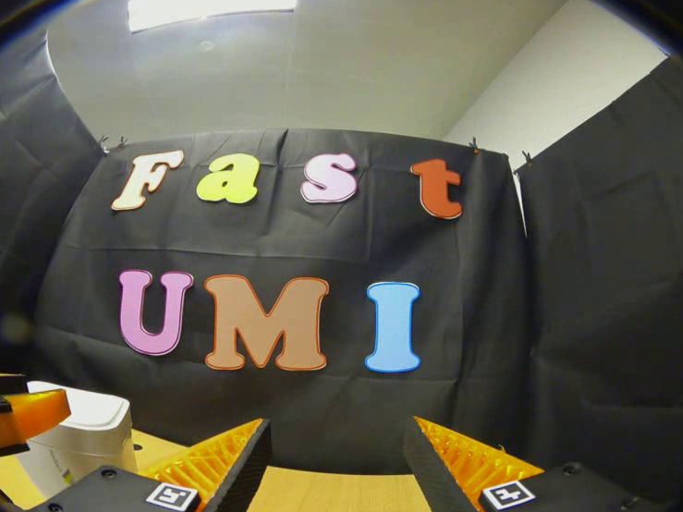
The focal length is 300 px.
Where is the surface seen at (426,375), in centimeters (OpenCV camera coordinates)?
(23.7, 35.9, 74.5)

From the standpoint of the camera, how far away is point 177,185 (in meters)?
1.004

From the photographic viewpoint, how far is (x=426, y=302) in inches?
33.02

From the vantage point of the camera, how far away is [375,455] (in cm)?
65.5

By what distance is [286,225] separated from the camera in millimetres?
947

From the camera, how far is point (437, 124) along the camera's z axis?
2.324m

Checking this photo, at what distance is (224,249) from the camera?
35.79 inches

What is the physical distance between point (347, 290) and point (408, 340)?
9.10 inches

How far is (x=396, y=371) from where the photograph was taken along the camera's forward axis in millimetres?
756

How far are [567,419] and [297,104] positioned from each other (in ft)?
8.649

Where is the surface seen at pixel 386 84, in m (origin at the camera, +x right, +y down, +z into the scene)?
(0.341, -1.513, 1.970)

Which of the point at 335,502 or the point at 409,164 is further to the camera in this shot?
the point at 409,164

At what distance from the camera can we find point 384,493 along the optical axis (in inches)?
19.90

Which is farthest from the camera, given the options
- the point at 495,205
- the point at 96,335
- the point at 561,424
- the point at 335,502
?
the point at 495,205

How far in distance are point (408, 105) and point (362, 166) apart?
1568mm

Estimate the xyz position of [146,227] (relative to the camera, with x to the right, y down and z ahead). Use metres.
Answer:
(-0.680, -0.148, 0.917)

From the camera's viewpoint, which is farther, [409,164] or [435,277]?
[409,164]

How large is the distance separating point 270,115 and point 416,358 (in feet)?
7.666

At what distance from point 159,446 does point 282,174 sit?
111.5cm

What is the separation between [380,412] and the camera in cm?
70.7

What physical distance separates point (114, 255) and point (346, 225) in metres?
0.827

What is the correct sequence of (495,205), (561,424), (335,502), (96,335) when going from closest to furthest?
(335,502) → (561,424) → (96,335) → (495,205)

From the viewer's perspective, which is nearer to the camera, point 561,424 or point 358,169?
point 561,424
